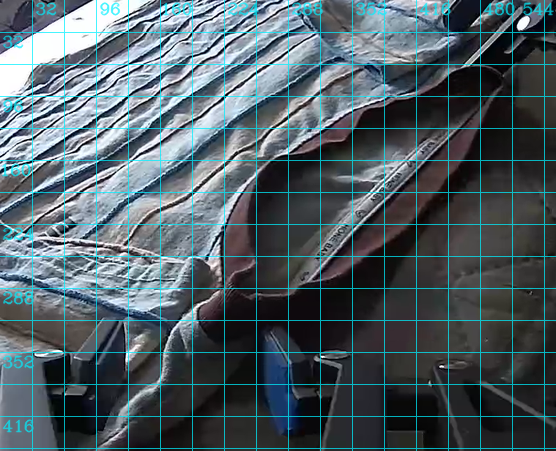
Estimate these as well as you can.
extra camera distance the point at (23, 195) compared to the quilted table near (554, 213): 11.2 centimeters.
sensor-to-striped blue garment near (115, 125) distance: 34.7 centimeters.
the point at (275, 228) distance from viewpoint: 21.6 centimeters.
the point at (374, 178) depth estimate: 22.8 centimeters.
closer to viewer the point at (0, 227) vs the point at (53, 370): The point at (53, 370).
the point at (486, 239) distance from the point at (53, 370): 15.5 centimeters.
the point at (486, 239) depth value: 19.3 centimeters.
